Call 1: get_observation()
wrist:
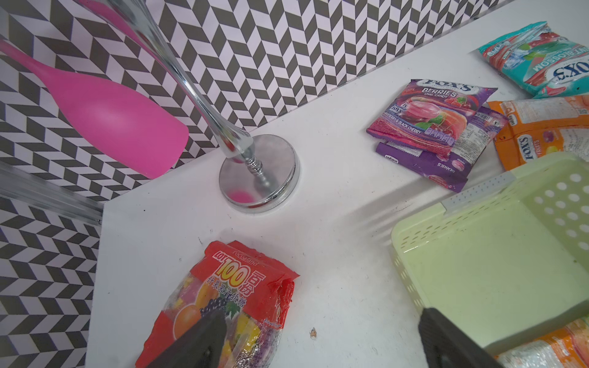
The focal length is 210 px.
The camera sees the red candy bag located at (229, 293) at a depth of 10.4 inches.
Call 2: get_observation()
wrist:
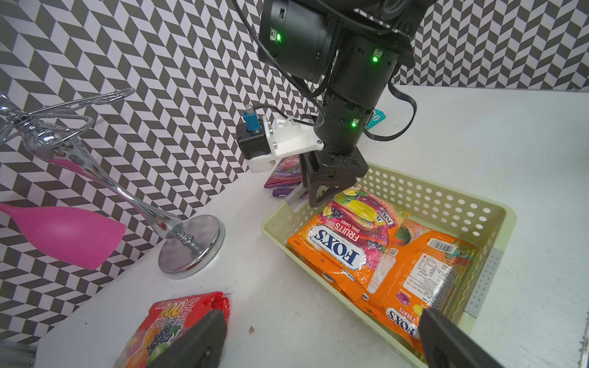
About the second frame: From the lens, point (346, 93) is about 8.1 inches away.
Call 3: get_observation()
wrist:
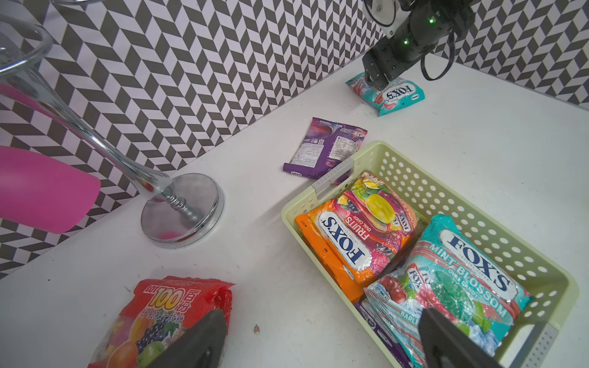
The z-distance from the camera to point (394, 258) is 12.4 inches.
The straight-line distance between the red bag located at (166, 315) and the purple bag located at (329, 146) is 15.7 inches.
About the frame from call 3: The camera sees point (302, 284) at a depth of 13.1 inches.
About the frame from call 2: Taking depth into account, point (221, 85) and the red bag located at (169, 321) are 20.1 inches apart.
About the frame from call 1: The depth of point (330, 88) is 18.7 inches.
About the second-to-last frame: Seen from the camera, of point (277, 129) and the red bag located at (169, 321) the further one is the red bag located at (169, 321).
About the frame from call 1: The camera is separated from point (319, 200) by 14.2 inches.
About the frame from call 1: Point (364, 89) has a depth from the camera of 17.6 inches.
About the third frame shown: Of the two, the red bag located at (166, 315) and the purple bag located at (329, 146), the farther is the purple bag.
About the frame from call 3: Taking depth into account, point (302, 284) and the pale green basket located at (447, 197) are 9.9 inches apart.
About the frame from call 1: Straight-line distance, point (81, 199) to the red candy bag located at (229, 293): 15.6 inches.
